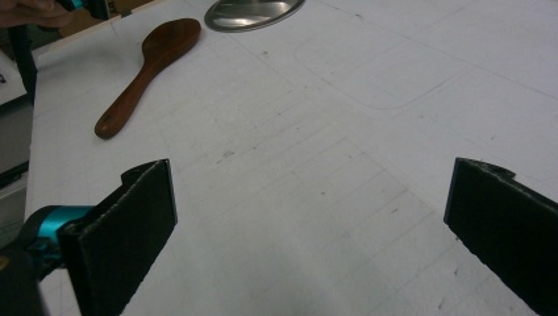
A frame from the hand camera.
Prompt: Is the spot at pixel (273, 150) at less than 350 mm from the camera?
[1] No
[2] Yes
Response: 2

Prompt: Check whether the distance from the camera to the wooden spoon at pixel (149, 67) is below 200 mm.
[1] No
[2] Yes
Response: 1

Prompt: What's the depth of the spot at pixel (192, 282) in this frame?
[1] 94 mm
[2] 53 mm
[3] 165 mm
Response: 3

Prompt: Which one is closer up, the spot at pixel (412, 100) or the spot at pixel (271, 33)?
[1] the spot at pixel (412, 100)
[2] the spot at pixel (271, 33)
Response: 1

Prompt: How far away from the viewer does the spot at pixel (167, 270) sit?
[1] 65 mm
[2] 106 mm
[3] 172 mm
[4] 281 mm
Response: 3

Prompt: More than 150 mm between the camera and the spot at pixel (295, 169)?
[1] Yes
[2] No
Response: 1

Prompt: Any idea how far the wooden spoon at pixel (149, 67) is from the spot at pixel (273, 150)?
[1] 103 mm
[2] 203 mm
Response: 2

